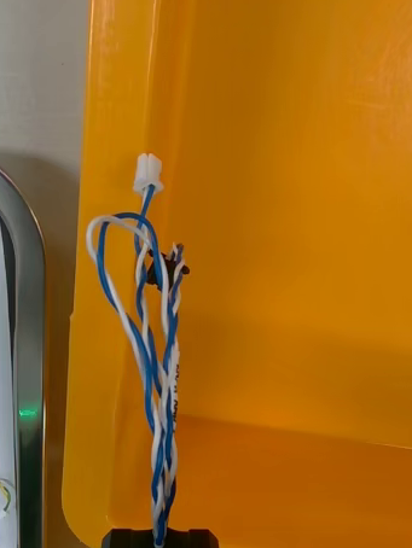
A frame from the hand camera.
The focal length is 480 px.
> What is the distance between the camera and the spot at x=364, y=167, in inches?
7.1 inches.
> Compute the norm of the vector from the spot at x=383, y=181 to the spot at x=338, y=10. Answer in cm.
5.9 centimeters.
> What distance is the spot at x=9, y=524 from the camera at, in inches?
9.5 inches.
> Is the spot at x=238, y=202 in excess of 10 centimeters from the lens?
Yes.
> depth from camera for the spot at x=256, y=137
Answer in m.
0.178 meters.
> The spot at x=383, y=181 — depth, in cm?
18.2 centimeters.
